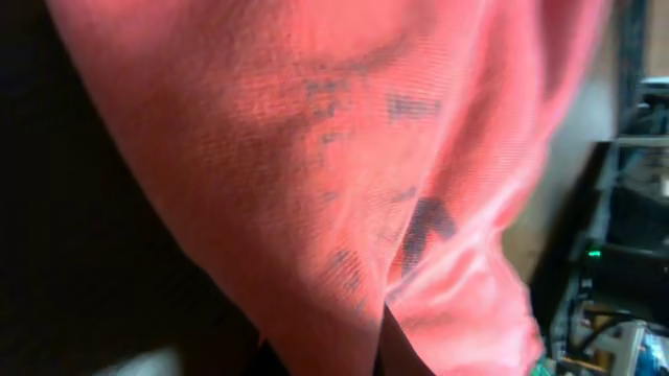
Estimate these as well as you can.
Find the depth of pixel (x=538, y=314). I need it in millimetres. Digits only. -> 321
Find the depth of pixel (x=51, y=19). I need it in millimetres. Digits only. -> 67
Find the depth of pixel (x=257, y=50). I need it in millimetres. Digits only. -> 79
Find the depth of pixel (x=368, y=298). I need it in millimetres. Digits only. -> 89
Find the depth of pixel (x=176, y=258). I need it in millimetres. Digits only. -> 91
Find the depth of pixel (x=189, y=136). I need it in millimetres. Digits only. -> 77
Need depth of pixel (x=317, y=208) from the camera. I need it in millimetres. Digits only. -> 89
